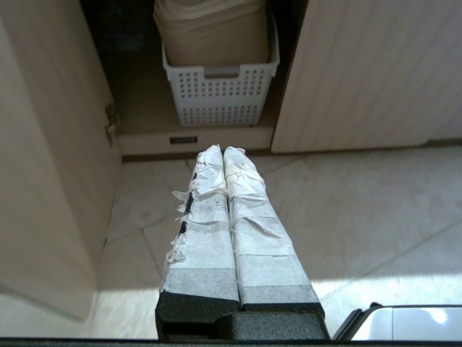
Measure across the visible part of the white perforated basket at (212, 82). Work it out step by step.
Actual size: about 24.3 cm
Endpoints: (173, 93), (277, 66)
Apparent size = sqrt((277 - 173)^2 + (93 - 66)^2) = 107 px
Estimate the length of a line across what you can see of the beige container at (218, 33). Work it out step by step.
Actual size: about 23.4 cm
Endpoints: (160, 33), (266, 33)
Apparent size = 266 - 160 = 106 px
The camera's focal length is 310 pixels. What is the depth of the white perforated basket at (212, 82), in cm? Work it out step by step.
Distance from the camera = focal length * actual size / apparent size = 310 * 24.3 / 107 = 70.4 cm
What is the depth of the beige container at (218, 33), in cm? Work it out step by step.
Distance from the camera = focal length * actual size / apparent size = 310 * 23.4 / 106 = 68.4 cm
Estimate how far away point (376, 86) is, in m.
0.64
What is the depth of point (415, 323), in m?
0.41
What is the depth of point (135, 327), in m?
0.66
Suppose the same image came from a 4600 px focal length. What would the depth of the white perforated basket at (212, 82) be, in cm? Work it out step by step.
Distance from the camera = focal length * actual size / apparent size = 4600 * 24.3 / 107 = 1044.7 cm
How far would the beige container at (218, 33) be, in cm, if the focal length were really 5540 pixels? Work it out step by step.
Distance from the camera = focal length * actual size / apparent size = 5540 * 23.4 / 106 = 1223.0 cm
